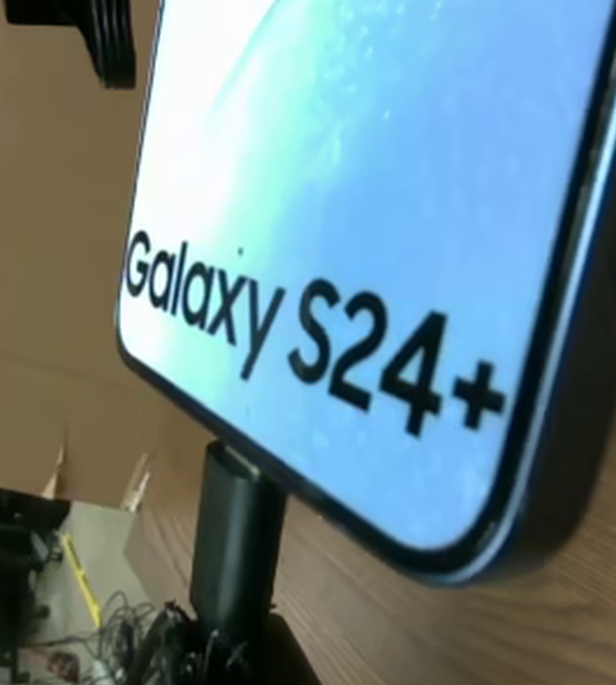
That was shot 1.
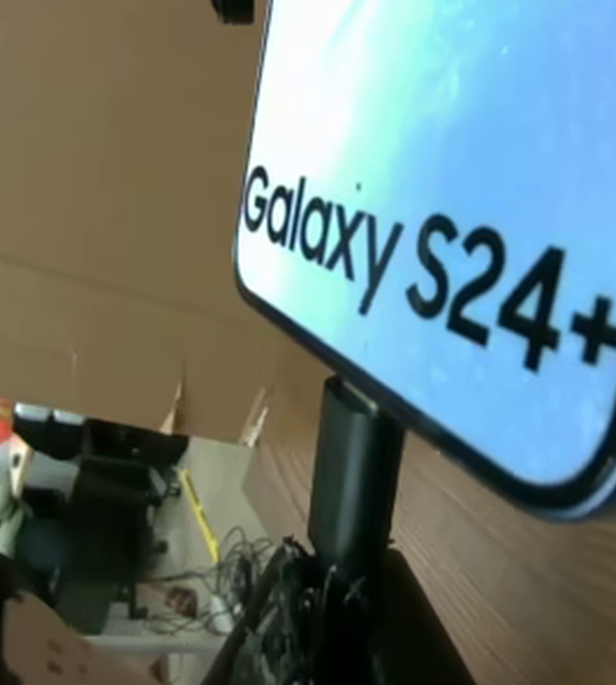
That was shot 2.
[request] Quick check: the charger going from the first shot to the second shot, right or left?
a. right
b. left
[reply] a
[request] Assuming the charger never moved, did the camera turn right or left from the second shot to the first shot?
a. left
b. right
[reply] b
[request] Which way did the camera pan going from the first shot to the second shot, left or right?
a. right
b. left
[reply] b
